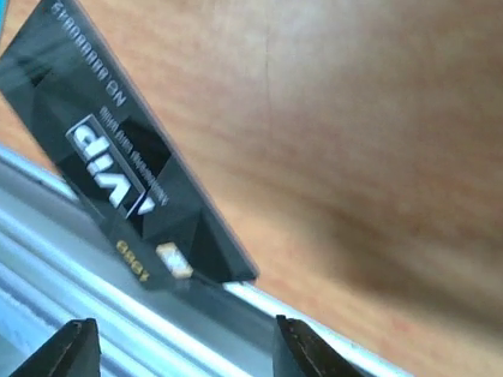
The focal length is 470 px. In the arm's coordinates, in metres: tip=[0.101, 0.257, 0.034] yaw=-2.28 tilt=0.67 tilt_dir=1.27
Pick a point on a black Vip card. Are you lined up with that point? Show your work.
Black Vip card: at (59, 77)
Where the gripper would land if lowered vertically: (258, 253)
Gap right in the picture ≈ -0.062 m
Gap up in the picture ≈ 0.029 m
Picture right, in the arm's axes = (cos(yaw), sin(yaw)) = (cos(-2.28), sin(-2.28)) = (-0.651, -0.759)
Picture up, in the arm's axes = (-sin(yaw), cos(yaw)) = (0.759, -0.651)
Move = gap right * picture right + gap up * picture up = -0.062 * (-0.651, -0.759) + 0.029 * (0.759, -0.651) = (0.062, 0.028) m
Target = tip + move = (0.101, 0.257) + (0.062, 0.028) = (0.163, 0.285) m
Length of the move = sqrt(0.062^2 + 0.028^2) = 0.068 m
Lined up (within 0.02 m)? 0.068 >= 0.02, so no
